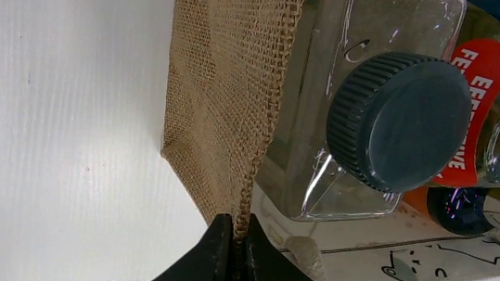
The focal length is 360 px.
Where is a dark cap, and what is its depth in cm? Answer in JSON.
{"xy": [399, 115], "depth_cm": 8.4}
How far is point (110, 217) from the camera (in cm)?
27.1
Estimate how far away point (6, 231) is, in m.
0.253
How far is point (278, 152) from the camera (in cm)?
10.9
